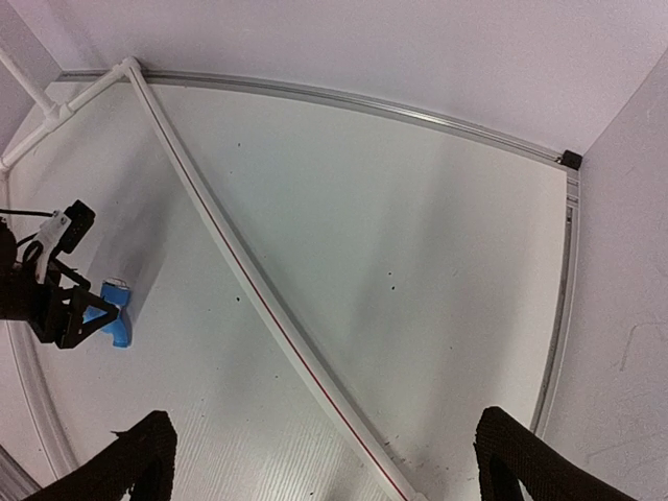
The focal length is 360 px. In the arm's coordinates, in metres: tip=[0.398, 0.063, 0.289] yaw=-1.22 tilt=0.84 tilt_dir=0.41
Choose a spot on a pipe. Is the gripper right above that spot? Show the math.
Pipe: at (324, 388)
Spot straight below the gripper: (349, 399)
Gap right in the image ≈ -0.026 m
Gap up in the image ≈ 0.013 m
Image right, in the arm's axes = (cos(yaw), sin(yaw)) = (cos(-1.22), sin(-1.22)) = (0.344, -0.939)
Image up, in the arm's axes = (-sin(yaw), cos(yaw)) = (0.939, 0.344)
Move = gap right × image right + gap up × image up = -0.026 × (0.344, -0.939) + 0.013 × (0.939, 0.344) = (0.003, 0.029) m
New position = tip + move = (0.398, 0.063) + (0.003, 0.029) = (0.401, 0.092) m
Length of the move = √(0.003² + 0.029²) = 0.029 m
Lined up (within 0.02 m)? 0.029 ≥ 0.02, so no
